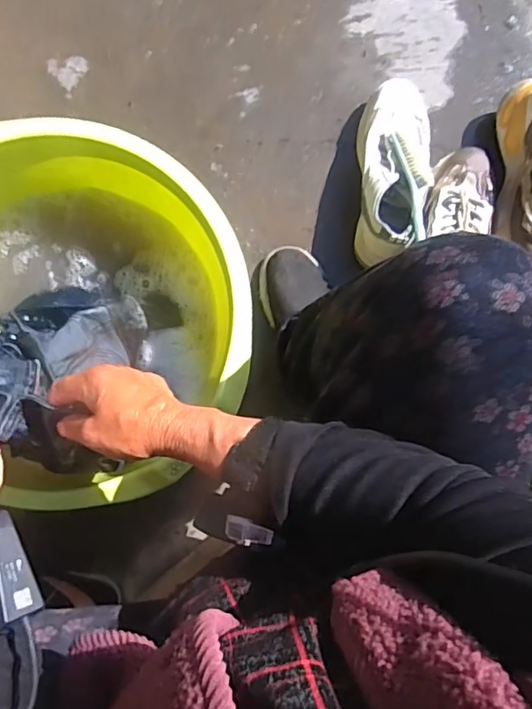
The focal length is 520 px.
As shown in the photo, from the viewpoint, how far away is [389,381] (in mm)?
347

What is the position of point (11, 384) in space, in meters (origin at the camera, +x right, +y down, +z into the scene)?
(-0.223, 0.027, 0.447)

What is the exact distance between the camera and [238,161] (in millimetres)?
780

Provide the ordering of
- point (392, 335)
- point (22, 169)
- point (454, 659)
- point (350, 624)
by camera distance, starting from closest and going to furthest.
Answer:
point (454, 659), point (350, 624), point (392, 335), point (22, 169)

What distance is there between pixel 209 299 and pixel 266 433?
335mm

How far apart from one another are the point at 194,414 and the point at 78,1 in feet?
2.39

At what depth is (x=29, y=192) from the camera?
637 millimetres

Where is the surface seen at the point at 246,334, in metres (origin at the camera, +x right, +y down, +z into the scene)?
(-0.021, -0.021, 0.561)

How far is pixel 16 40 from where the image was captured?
77.1 cm

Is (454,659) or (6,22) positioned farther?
(6,22)

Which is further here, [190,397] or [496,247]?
[190,397]

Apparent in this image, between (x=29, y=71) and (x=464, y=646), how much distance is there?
876 mm

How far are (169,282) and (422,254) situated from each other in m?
0.40

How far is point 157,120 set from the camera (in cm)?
77.2

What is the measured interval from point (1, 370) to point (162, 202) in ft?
0.98

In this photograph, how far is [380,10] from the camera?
0.83 m

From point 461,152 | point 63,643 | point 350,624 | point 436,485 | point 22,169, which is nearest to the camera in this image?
point 350,624

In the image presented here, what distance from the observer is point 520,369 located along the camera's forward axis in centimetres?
31.9

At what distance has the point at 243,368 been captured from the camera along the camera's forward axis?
0.56 metres

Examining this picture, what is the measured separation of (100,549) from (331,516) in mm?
474

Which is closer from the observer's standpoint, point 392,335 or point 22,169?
point 392,335

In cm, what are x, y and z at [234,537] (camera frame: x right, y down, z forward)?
(-2.3, 13.3, 37.3)

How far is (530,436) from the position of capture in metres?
0.34
